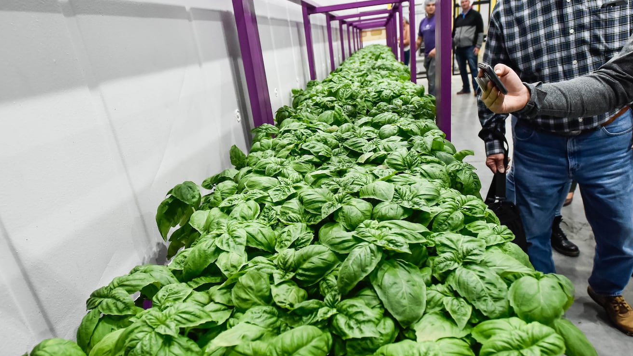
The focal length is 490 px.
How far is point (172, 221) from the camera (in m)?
2.258
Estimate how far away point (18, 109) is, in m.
1.837
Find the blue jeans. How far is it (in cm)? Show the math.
Pixel: (596, 190)
Opposite edges: (522, 120), (624, 287)
Span in pixels = √((624 − 522)² + (287 − 120)²) = 196 px
Actual span ≈ 107.6 cm
Depth = focal length × actual span / span in pixels = 490 × 107.6 / 196 = 269.0 cm
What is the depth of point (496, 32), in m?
2.680
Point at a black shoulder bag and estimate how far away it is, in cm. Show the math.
Pixel: (505, 205)
Opposite edges: (502, 135), (524, 250)
Span in pixels = √((524 − 502)² + (250 − 135)²) = 117 px
Actual span ≈ 61.9 cm
Depth = focal length × actual span / span in pixels = 490 × 61.9 / 117 = 259.2 cm
